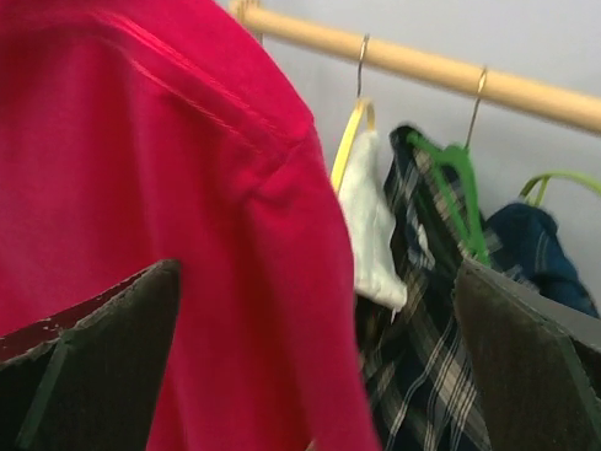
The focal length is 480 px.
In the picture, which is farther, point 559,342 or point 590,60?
point 590,60

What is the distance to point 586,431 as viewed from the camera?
74 millimetres

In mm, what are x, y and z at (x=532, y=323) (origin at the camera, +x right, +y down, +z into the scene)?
(45, 19, 92)

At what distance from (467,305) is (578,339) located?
2.09 inches

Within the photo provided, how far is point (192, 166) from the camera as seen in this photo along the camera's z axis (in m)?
0.140

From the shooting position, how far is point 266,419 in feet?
0.567

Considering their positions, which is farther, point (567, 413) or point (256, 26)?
point (256, 26)

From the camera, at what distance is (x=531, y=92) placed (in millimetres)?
384

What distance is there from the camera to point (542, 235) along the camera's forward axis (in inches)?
20.48

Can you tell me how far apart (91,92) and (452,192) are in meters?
0.467

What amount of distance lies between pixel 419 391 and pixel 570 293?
175mm

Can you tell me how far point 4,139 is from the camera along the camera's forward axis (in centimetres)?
18.5

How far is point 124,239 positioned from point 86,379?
3.91 inches

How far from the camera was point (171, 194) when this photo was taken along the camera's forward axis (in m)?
0.142

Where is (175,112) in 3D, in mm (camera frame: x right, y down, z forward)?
(-35, -32, 135)

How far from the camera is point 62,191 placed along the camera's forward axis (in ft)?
0.603

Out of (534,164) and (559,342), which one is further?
(534,164)
